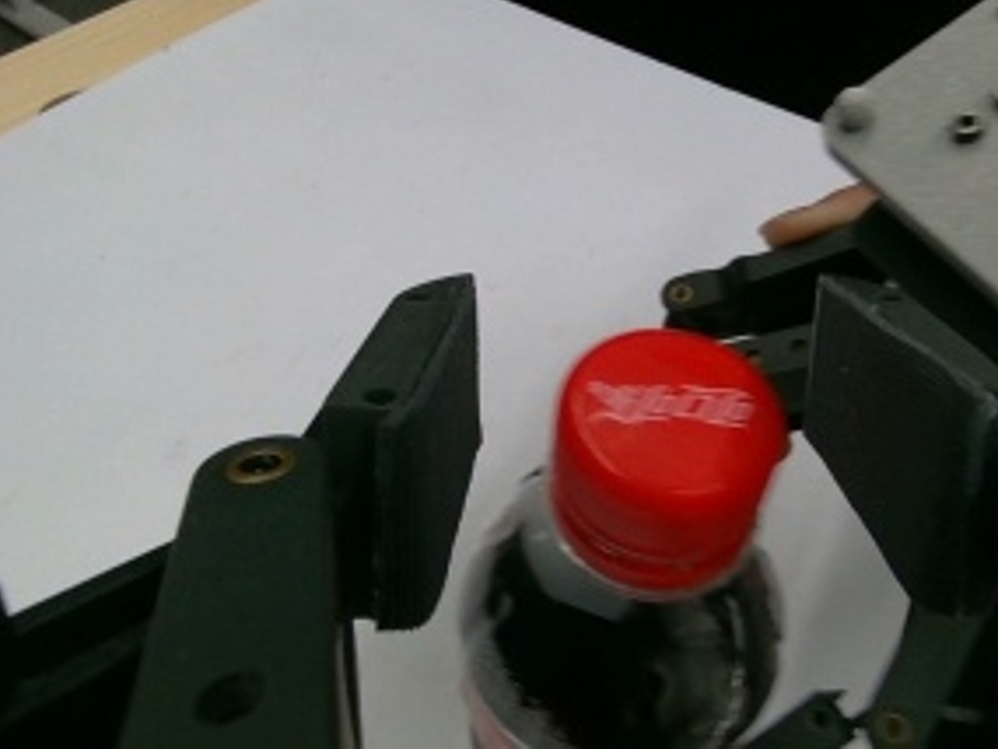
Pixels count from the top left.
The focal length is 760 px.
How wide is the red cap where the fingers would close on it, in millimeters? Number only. 31
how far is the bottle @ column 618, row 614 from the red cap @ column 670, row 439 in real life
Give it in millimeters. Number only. 35
